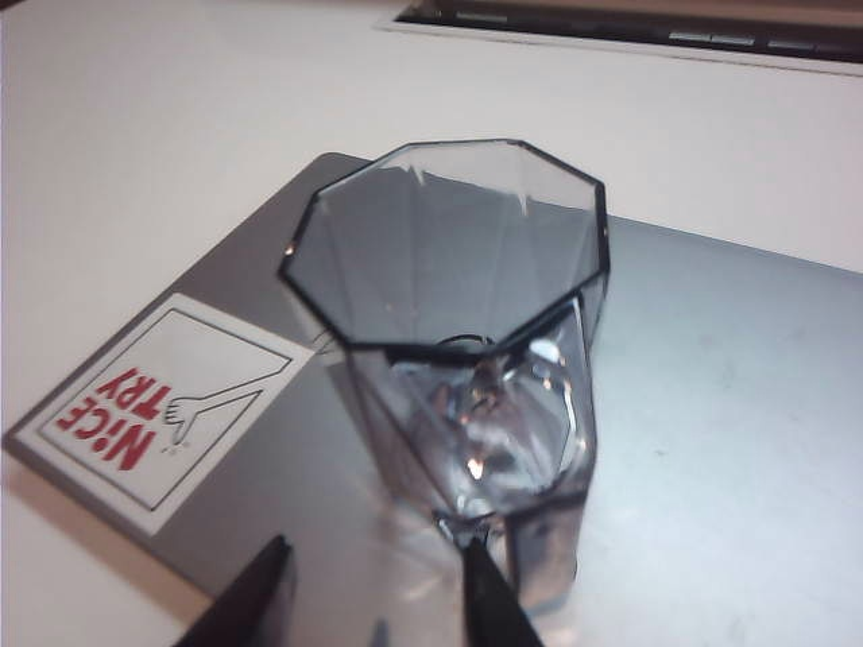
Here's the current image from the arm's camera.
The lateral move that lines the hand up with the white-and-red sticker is 11.2 cm to the left.
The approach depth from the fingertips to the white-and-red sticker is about 13.0 cm.
